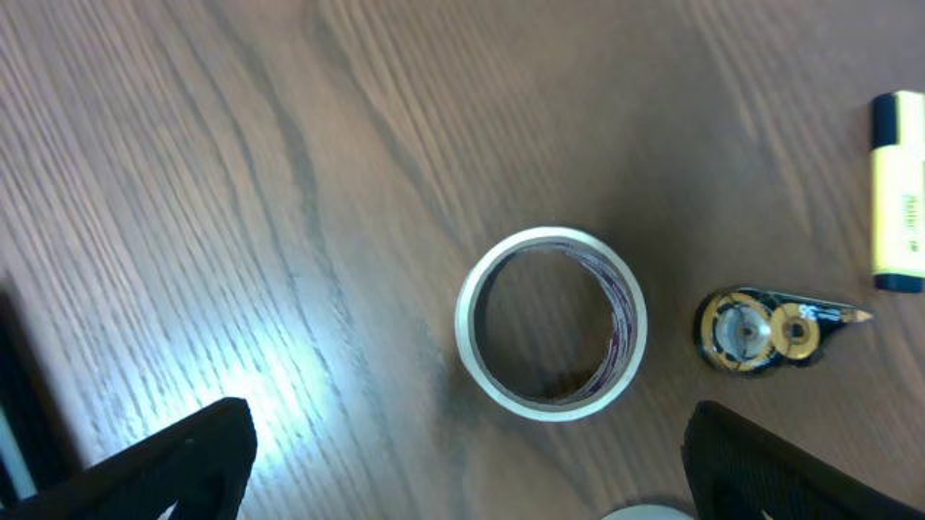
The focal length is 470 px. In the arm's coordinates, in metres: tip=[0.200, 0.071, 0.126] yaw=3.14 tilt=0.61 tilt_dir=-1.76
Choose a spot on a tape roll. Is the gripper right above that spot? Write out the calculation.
Tape roll: pixel (567, 240)
Going straight down, the gripper lands at: (427, 368)
Gap right in the picture ≈ 0.068 m
Gap up in the picture ≈ 0.064 m
Picture right, in the arm's axes = (cos(yaw), sin(yaw)) = (cos(3.14), sin(3.14)) = (-1.000, 0.002)
Picture up, in the arm's axes = (-sin(yaw), cos(yaw)) = (-0.002, -1.000)
Move = gap right × picture right + gap up × picture up = 0.068 × (-1.000, 0.002) + 0.064 × (-0.002, -1.000) = (-0.068, -0.064) m
New position = tip + move = (0.200, 0.071) + (-0.068, -0.064) = (0.132, 0.007) m
Length of the move = √((-0.068)² + (-0.064)²) = 0.093 m
Lined up (within 0.02 m)? 0.093 ≥ 0.02, so no
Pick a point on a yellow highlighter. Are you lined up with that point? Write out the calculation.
Yellow highlighter: pixel (898, 117)
Going straight down, the gripper lands at: (427, 368)
Gap right in the picture ≈ 0.267 m
Gap up in the picture ≈ 0.141 m
Picture right, in the arm's axes = (cos(yaw), sin(yaw)) = (cos(3.14), sin(3.14)) = (-1.000, 0.002)
Picture up, in the arm's axes = (-sin(yaw), cos(yaw)) = (-0.002, -1.000)
Move = gap right × picture right + gap up × picture up = 0.267 × (-1.000, 0.002) + 0.141 × (-0.002, -1.000) = (-0.267, -0.140) m
New position = tip + move = (0.200, 0.071) + (-0.267, -0.140) = (-0.067, -0.069) m
Length of the move = √((-0.267)² + (-0.140)²) = 0.301 m
Lined up (within 0.02 m)? 0.301 ≥ 0.02, so no
